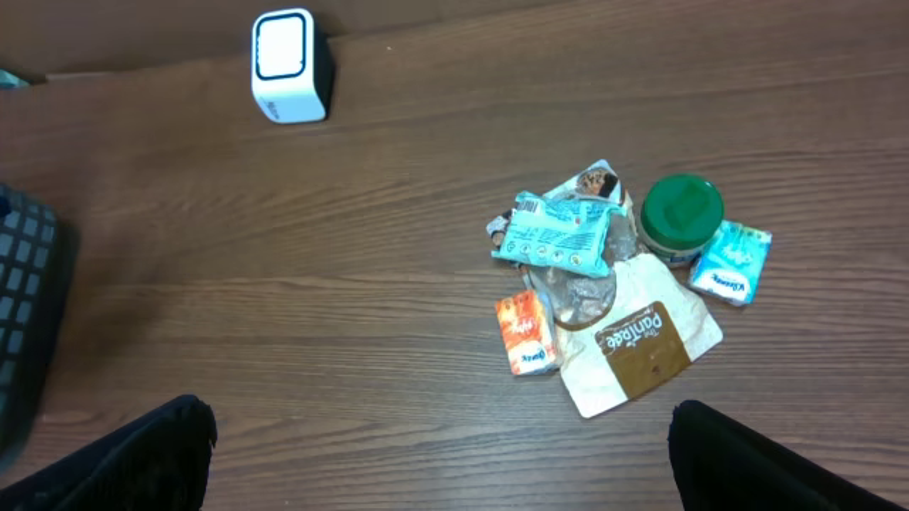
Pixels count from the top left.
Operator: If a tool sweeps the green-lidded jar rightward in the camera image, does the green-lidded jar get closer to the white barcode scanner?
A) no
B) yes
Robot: A) no
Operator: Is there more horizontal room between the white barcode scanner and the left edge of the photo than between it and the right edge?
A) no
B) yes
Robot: A) no
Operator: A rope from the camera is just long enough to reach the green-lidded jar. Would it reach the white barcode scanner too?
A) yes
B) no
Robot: B) no
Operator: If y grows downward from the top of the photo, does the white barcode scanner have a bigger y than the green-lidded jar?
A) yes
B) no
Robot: B) no
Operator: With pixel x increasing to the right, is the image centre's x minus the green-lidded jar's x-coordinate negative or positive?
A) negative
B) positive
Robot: A) negative
